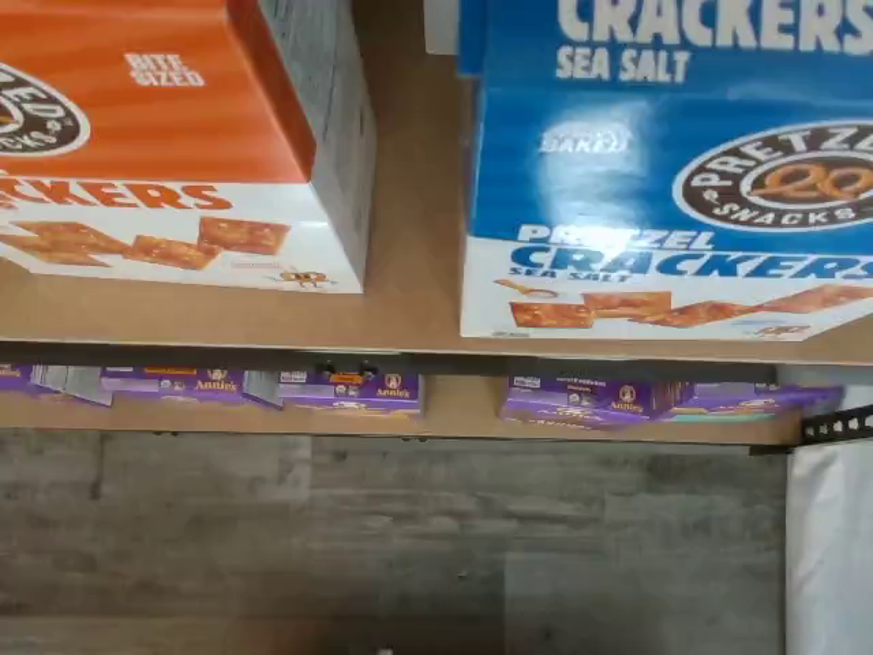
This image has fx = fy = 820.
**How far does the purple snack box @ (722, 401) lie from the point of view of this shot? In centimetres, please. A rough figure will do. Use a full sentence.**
The distance between the camera and the purple snack box @ (722, 401) comes out to 81 cm.

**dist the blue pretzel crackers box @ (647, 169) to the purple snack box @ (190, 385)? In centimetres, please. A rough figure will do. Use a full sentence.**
Taking depth into account, the blue pretzel crackers box @ (647, 169) and the purple snack box @ (190, 385) are 70 cm apart.

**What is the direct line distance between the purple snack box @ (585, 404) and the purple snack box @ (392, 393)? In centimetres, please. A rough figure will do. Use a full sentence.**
Taking depth into account, the purple snack box @ (585, 404) and the purple snack box @ (392, 393) are 19 cm apart.

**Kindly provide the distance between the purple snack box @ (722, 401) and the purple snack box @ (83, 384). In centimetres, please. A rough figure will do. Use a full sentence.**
The 3D distance between the purple snack box @ (722, 401) and the purple snack box @ (83, 384) comes to 68 cm.

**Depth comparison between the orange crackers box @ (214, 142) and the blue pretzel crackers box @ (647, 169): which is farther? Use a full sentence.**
Comparing how far the orange crackers box @ (214, 142) and the blue pretzel crackers box @ (647, 169) are from the camera, the farther is the orange crackers box.

